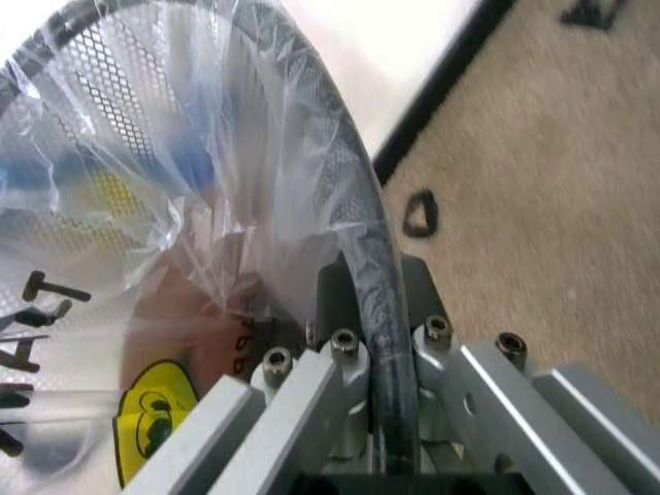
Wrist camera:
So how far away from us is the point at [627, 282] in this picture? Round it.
0.34 metres.
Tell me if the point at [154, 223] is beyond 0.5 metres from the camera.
No.
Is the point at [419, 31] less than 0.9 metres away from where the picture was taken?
Yes.
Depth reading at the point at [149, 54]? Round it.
0.14 metres.
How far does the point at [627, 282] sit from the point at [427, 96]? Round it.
0.32 metres.
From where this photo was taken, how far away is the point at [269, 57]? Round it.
0.11 metres.
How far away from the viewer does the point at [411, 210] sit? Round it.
0.55 metres.
